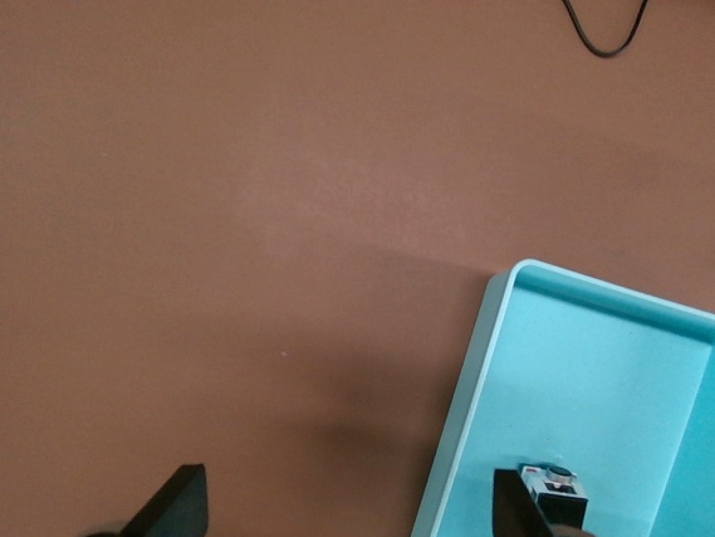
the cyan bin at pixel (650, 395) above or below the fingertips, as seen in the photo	above
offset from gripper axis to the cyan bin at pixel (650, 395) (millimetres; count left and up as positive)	-261, -60
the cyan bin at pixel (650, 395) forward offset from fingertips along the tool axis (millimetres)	282
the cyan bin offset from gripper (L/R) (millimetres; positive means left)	-261
